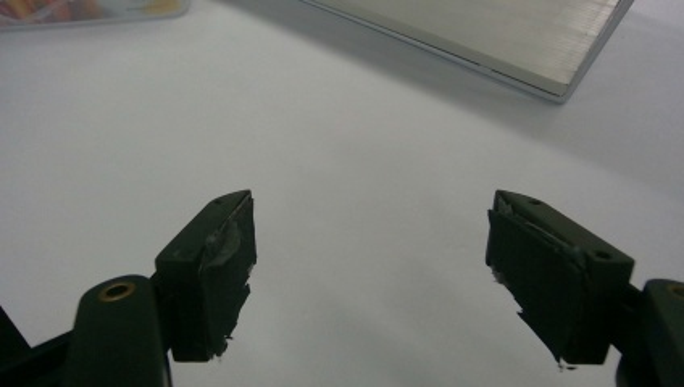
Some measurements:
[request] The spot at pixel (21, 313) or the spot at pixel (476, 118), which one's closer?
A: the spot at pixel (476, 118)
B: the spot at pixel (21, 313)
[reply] B: the spot at pixel (21, 313)
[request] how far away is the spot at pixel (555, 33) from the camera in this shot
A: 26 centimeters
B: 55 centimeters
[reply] A: 26 centimeters
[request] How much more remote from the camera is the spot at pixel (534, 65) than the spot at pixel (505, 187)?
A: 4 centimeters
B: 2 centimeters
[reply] A: 4 centimeters
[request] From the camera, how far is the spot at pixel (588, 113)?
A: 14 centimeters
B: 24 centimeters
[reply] B: 24 centimeters
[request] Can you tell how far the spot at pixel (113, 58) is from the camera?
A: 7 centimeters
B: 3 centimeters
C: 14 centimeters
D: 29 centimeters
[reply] D: 29 centimeters
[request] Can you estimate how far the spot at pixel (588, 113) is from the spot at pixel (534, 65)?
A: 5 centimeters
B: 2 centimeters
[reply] A: 5 centimeters
